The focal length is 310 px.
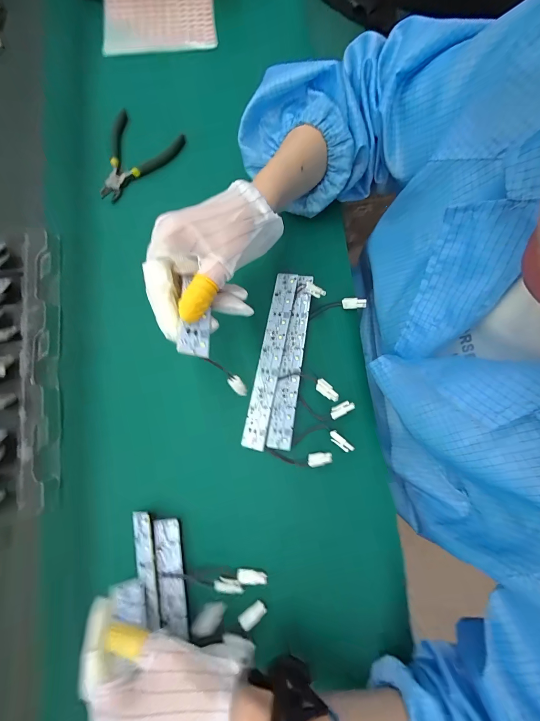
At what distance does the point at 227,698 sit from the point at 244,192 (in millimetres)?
369

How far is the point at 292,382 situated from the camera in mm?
335

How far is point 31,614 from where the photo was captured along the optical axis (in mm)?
353

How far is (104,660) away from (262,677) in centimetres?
12.7

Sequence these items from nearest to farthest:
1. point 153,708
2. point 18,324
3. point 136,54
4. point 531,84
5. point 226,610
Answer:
1. point 531,84
2. point 153,708
3. point 226,610
4. point 18,324
5. point 136,54

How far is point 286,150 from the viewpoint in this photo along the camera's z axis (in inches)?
11.59

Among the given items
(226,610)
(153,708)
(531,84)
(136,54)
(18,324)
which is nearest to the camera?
(531,84)

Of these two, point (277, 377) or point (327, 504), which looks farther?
point (327, 504)

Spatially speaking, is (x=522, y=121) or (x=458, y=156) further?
(x=458, y=156)

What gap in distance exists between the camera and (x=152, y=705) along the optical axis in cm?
22.1

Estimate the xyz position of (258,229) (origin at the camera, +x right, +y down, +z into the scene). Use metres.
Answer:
(-0.009, -0.103, 0.246)

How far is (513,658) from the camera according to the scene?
220 mm

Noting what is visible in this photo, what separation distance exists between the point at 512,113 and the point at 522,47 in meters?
0.034

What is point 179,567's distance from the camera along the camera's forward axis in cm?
29.9

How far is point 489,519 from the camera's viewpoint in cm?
25.8

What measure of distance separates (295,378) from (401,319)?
122 millimetres

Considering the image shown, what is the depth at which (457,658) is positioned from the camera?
27.7cm

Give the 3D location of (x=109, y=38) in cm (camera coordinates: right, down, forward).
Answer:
(-21.7, -43.4, 41.9)

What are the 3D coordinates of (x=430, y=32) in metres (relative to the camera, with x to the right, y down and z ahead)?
(0.131, -0.268, 0.253)

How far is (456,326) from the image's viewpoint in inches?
9.12

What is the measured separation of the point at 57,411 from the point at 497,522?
0.422 metres

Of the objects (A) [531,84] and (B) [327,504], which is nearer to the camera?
(A) [531,84]

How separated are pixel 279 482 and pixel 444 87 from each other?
0.486 metres
